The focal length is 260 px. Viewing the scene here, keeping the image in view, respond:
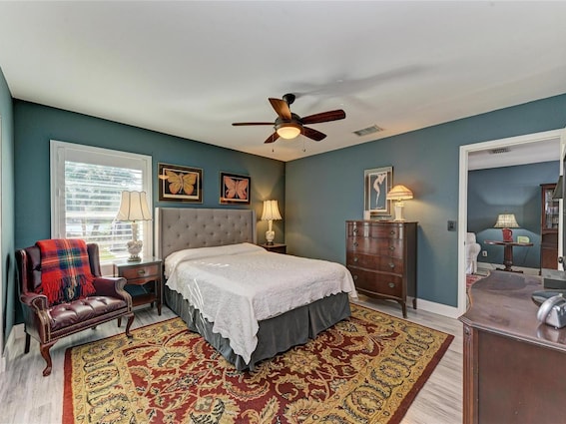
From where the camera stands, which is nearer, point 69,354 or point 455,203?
point 69,354

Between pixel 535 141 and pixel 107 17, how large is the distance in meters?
4.06

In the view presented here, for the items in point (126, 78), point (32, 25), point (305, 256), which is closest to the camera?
point (32, 25)

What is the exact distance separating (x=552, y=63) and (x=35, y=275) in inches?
194

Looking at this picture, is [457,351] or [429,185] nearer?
[457,351]

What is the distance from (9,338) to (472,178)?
8956 millimetres

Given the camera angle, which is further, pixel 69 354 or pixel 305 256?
pixel 305 256

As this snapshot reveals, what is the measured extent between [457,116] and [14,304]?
5.51m

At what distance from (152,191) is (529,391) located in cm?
411

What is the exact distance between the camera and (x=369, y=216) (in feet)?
14.0

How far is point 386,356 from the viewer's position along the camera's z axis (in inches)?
94.0

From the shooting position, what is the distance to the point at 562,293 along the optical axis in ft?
4.20

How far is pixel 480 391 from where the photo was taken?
1.05 m

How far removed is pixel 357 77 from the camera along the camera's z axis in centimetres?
231

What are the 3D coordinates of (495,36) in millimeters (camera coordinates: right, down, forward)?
(1467, -1214, 1784)

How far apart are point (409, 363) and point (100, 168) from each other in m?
4.14

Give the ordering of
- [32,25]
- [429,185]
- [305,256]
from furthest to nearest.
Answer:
[305,256] > [429,185] > [32,25]

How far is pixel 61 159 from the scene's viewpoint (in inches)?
118

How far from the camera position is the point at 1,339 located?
2.05m

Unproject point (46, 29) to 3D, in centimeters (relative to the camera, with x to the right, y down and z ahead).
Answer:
(-161, -125, 172)

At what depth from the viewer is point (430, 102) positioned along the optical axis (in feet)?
9.23

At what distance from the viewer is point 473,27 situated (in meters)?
1.70

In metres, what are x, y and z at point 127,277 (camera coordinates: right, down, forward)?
(-1.89, 0.80, 3.07)
